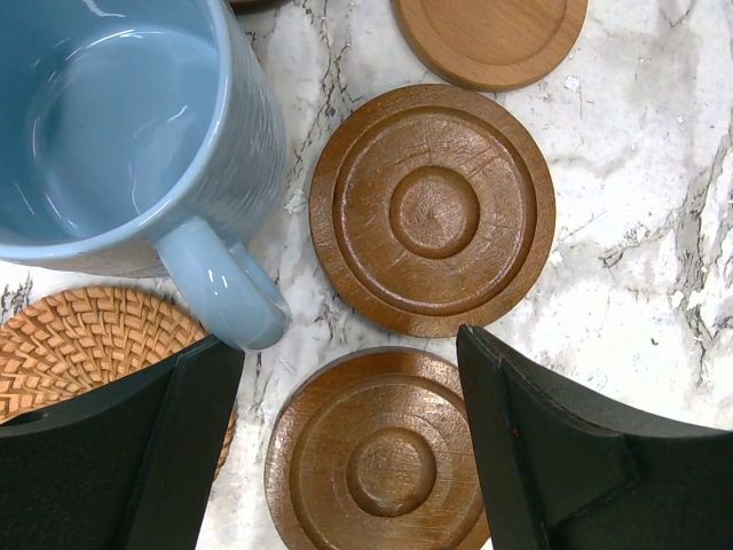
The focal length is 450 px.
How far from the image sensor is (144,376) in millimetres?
99

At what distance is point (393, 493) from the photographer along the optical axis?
0.201 metres

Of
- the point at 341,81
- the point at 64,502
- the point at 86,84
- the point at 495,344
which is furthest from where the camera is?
the point at 341,81

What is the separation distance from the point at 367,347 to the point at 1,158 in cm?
15.0

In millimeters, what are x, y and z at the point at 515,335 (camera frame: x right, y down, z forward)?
(68, 26, 211)

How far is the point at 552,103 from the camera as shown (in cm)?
20.9

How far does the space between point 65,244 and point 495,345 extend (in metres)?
0.108

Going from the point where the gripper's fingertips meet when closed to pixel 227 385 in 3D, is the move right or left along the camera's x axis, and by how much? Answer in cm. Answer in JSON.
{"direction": "left", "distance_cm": 3.5}

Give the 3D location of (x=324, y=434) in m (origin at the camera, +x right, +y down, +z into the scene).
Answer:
(-0.020, 0.066, 0.194)

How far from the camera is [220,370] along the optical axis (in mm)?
127

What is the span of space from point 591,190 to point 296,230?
0.141 metres

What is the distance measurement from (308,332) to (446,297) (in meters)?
0.063

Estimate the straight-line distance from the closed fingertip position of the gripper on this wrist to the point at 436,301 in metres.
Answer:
0.061

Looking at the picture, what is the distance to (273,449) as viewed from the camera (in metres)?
0.191

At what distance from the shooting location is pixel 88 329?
7.27 inches

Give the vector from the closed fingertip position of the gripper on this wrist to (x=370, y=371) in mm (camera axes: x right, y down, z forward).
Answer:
(7, 21, 46)

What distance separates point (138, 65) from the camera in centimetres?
17.1

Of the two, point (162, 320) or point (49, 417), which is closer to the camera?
point (49, 417)

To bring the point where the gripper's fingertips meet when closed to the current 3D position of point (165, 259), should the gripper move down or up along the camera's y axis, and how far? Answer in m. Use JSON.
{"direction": "up", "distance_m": 0.024}

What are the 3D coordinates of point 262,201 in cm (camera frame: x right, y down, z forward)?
(-3.9, -2.9, 16.2)

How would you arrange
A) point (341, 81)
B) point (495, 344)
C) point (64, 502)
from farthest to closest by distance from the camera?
point (341, 81), point (495, 344), point (64, 502)

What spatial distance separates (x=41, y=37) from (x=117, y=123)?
35 millimetres

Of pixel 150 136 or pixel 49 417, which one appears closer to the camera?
pixel 49 417

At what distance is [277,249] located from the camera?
0.197m

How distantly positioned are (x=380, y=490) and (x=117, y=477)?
147mm

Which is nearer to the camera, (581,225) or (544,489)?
(544,489)

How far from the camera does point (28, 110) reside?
0.534 ft
